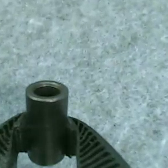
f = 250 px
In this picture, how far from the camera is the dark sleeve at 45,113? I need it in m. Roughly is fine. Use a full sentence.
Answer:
The dark sleeve at 45,113 sits 0.11 m from the camera.
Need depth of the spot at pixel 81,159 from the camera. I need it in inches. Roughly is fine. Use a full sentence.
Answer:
Relative to the camera, the spot at pixel 81,159 sits at a depth of 4 in.
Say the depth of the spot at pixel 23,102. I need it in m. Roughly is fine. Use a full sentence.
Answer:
The z-distance from the camera to the spot at pixel 23,102 is 0.15 m.
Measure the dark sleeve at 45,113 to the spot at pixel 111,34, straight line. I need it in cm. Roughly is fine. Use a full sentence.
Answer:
distance from the dark sleeve at 45,113 to the spot at pixel 111,34 is roughly 8 cm
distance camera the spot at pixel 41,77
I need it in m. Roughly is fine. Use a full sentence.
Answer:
The distance from the camera to the spot at pixel 41,77 is 0.16 m.
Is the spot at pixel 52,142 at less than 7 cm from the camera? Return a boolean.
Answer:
false
